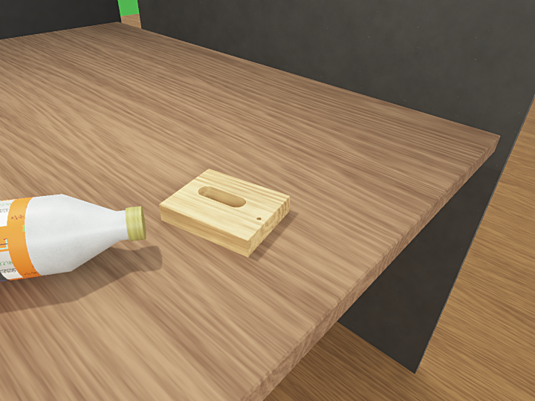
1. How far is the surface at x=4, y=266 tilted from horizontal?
89 deg
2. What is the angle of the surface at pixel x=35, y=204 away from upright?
89 deg
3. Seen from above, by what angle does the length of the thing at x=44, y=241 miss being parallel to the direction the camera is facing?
75 deg
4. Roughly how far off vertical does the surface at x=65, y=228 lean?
39 deg
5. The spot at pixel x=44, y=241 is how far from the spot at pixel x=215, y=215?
14.7 cm
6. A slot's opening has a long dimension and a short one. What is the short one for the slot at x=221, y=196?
1.9 cm
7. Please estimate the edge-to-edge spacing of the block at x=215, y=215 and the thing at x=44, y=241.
3.2 cm
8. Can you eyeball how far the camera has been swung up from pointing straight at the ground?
55 deg
